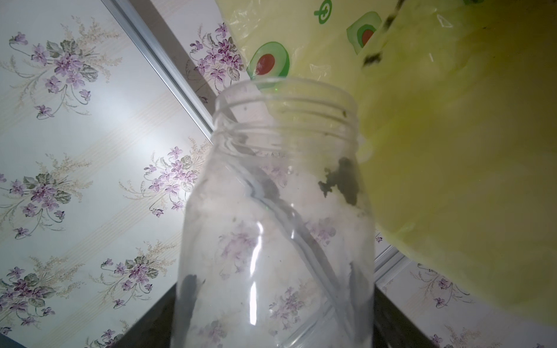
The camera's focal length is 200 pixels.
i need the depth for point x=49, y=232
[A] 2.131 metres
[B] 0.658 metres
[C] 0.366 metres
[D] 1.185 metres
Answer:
C
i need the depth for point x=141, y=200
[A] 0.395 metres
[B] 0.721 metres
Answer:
A
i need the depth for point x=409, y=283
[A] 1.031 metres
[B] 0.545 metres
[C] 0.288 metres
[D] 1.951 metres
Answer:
B
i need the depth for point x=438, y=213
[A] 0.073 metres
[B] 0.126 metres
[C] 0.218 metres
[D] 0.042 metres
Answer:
B
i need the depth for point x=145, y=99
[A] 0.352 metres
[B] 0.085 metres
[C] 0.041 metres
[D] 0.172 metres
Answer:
A
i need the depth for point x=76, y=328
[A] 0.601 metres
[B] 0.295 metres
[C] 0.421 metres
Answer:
C
